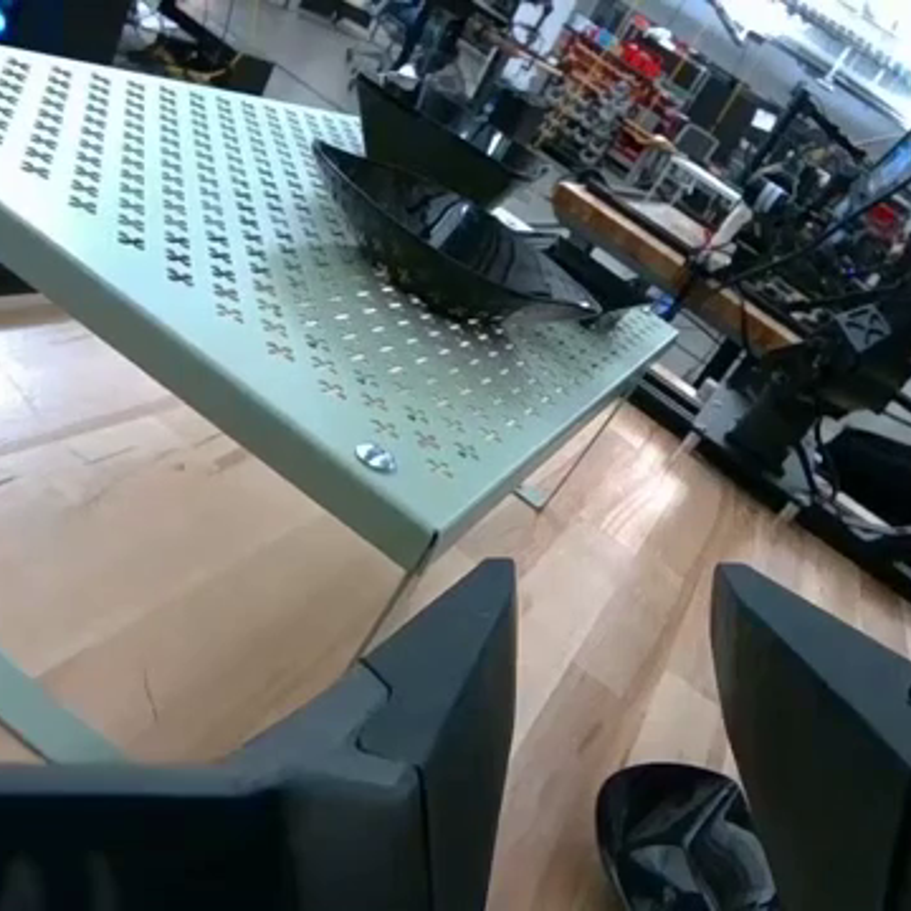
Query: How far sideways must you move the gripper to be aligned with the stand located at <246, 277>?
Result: left by 9.7 cm
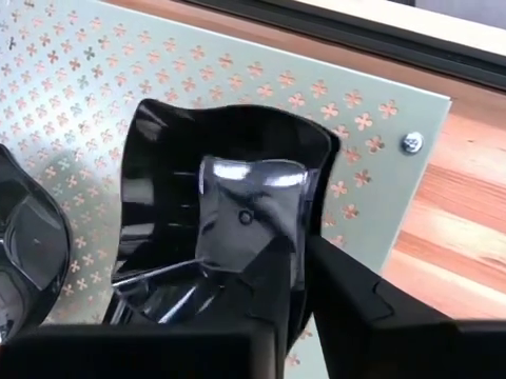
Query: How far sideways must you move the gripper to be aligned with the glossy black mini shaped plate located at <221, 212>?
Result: left by 2.7 cm
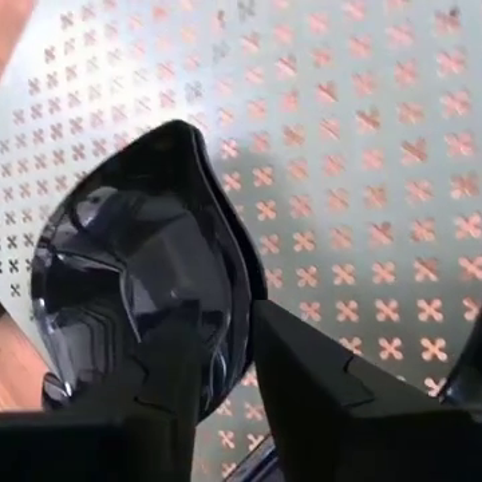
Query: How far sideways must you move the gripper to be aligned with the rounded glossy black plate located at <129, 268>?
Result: left by 2.9 cm
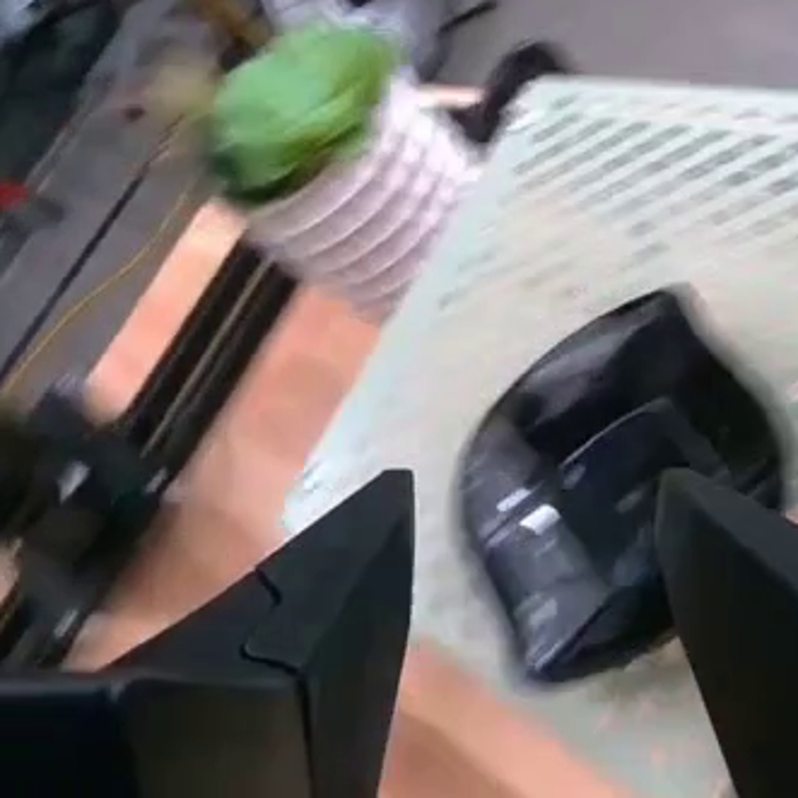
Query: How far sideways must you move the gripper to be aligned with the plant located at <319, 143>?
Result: left by 8.6 cm
